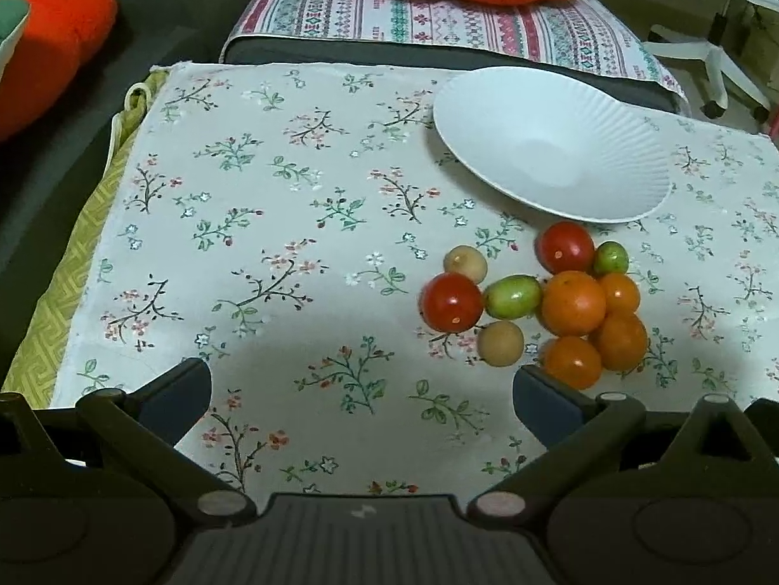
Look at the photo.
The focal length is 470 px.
### Tell me the distance from the viewpoint to the white plate at (547, 138). Roughly is fine.
41 centimeters.

### Planning a pinch grasp: is the red tomato at (451, 299) narrower than the 2 centimeters finger gap? Reply YES or NO.
NO.

### The white plate at (547, 138) is how far from the red tomato at (451, 299)? Roughly is fine.
23 centimeters.

